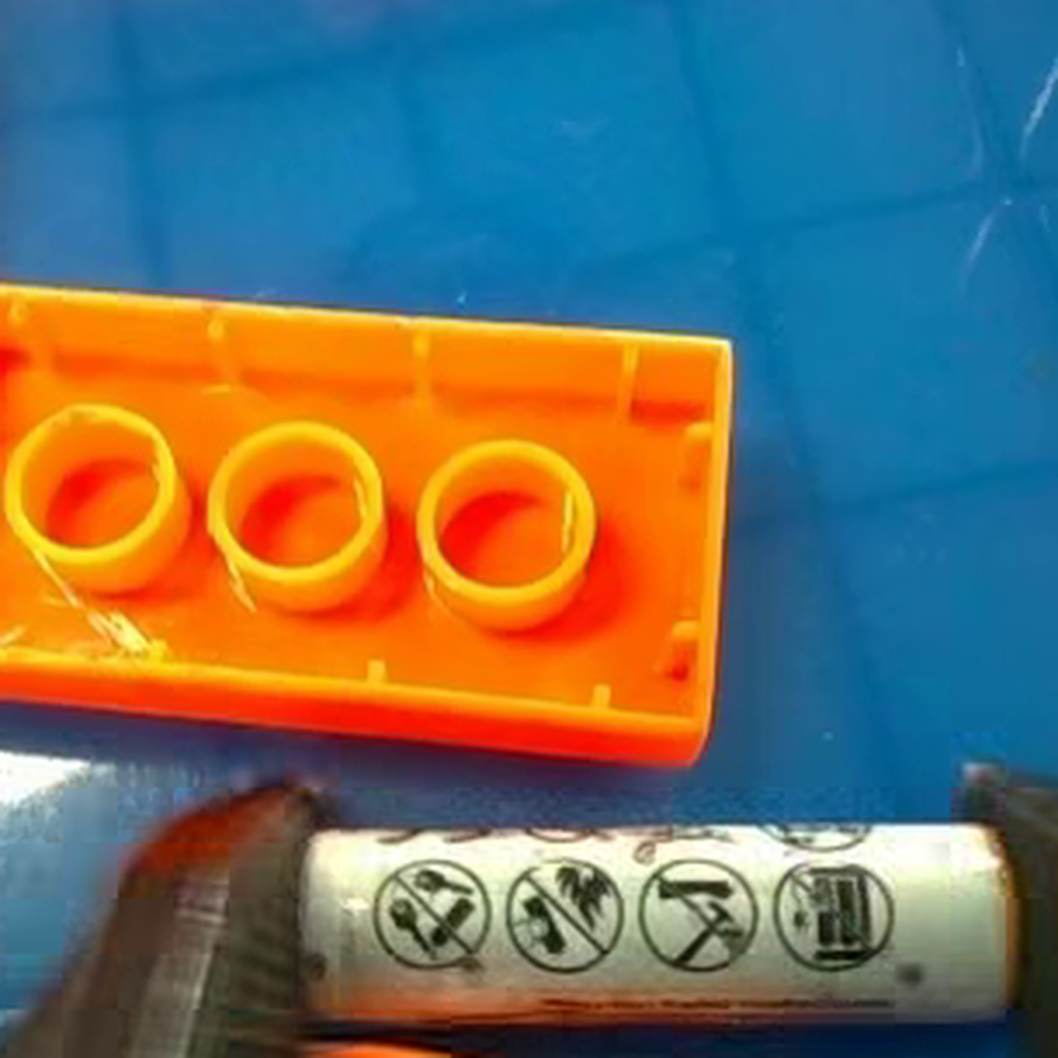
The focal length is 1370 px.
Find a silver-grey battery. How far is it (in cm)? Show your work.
Pixel: (657, 924)
Endpoints: (303, 928), (1007, 919)
Span in the image = √((1007 - 303)² + (928 - 919)²) = 704 px
Real span ≈ 4.8 cm
Distance = focal length · real span / span in the image = 1370 · 4.8 / 704 = 9.3 cm
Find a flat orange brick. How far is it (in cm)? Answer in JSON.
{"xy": [317, 560], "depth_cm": 11.4}
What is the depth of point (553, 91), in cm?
13.3
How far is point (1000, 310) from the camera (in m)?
0.126
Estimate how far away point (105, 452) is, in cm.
11.4
